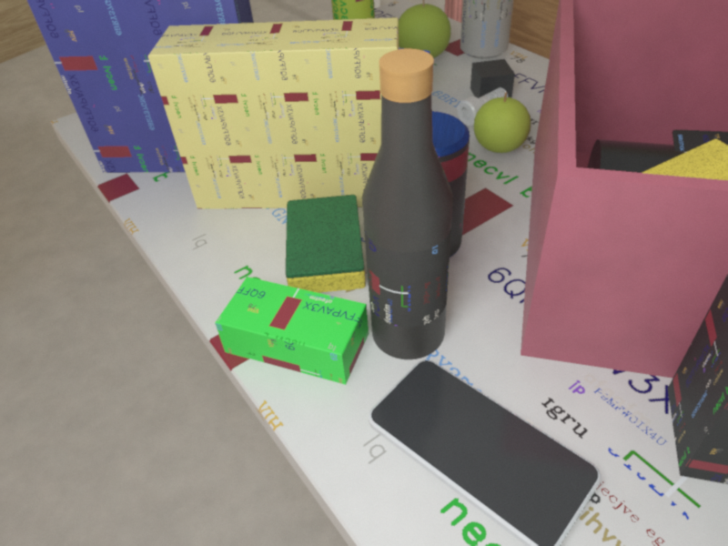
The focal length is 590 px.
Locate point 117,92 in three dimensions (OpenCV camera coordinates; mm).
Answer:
(-251, -184, 605)

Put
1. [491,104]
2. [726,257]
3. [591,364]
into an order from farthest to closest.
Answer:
1. [491,104]
2. [591,364]
3. [726,257]

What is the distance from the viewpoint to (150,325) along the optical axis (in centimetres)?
134.0

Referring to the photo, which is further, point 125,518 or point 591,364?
point 125,518

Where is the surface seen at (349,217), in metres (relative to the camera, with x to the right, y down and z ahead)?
(-0.013, -0.052, 0.554)

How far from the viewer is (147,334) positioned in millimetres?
1322

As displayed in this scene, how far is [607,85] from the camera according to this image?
1.941ft

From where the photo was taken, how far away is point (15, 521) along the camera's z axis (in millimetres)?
1032

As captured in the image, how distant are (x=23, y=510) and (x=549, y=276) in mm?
1056

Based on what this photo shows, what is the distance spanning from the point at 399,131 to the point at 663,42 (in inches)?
14.13

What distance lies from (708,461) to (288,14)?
2608 mm

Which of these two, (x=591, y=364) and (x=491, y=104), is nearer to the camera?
(x=591, y=364)

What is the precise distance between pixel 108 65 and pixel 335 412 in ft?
1.350

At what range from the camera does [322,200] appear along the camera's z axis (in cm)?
57.4

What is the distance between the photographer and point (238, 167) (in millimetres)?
581

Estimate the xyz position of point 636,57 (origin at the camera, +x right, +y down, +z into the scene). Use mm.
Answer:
(260, -206, 567)

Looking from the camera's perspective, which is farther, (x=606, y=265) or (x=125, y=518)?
(x=125, y=518)

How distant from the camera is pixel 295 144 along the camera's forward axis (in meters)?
0.558

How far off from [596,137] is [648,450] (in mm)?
356

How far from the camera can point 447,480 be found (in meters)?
0.388

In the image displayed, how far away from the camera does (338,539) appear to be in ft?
3.213

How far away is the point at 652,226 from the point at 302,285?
279 millimetres

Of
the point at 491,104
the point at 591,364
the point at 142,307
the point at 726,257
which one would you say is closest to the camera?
the point at 726,257
